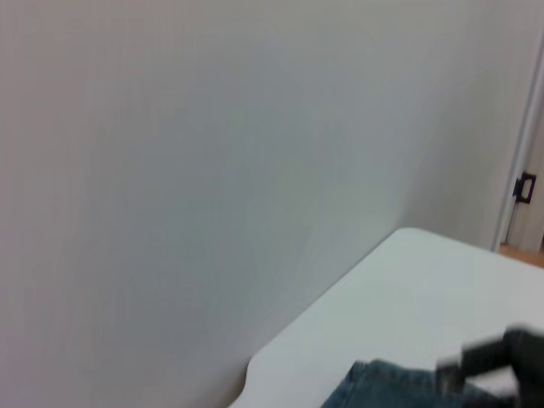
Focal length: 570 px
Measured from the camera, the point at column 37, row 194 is 0.323 m away.
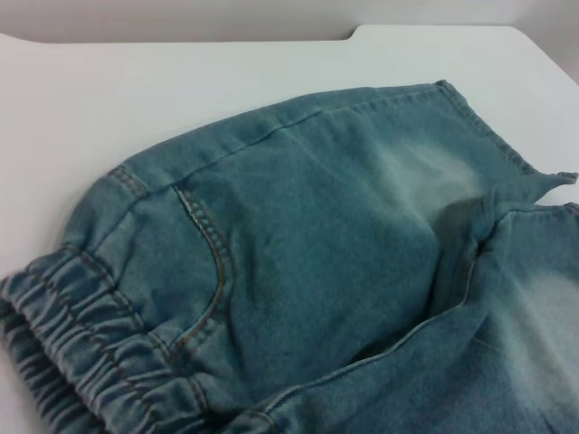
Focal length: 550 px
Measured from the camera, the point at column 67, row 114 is 0.326 m away.
